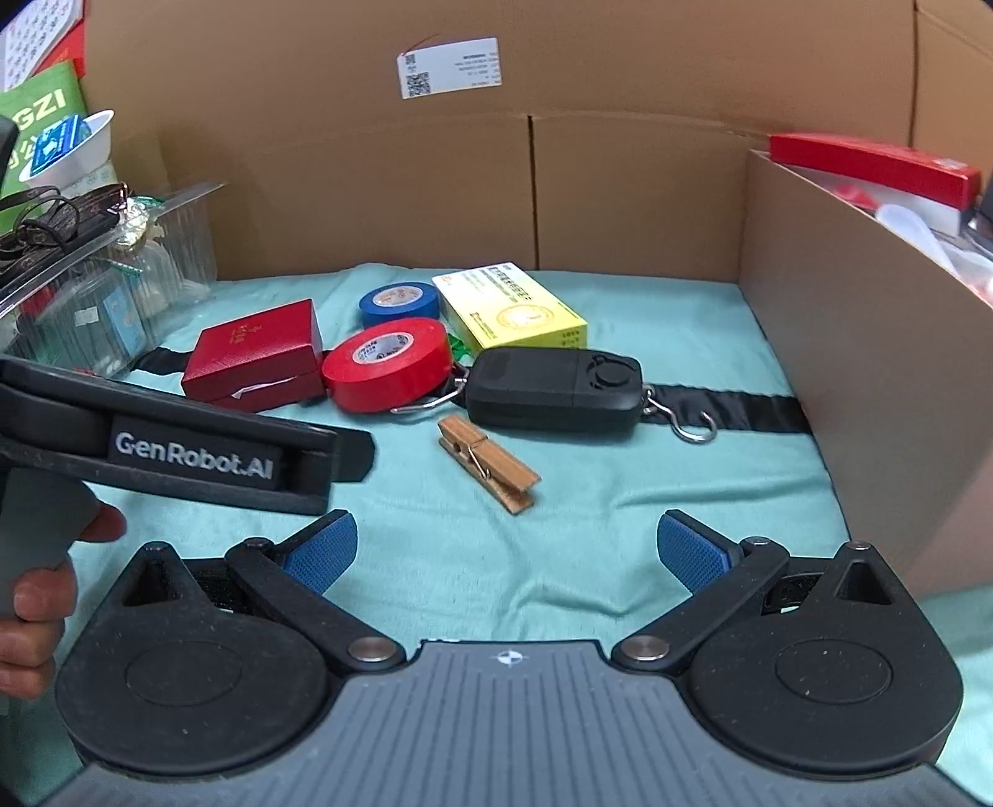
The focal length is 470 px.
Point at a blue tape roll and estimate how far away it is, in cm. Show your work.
Pixel: (398, 301)
Edge pixels: (359, 308), (439, 298)
Size in pixels = √((439 - 359)² + (308 - 298)²) = 81 px
Real size ≈ 5.7 cm
Depth = focal length · real size / size in pixels = 470 · 5.7 / 81 = 33.1 cm
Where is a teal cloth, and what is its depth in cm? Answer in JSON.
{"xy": [442, 564], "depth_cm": 16.5}
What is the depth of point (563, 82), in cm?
28.2
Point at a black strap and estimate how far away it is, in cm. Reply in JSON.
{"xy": [732, 410], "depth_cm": 23.1}
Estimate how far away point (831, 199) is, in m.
0.16
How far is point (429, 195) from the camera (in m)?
0.36
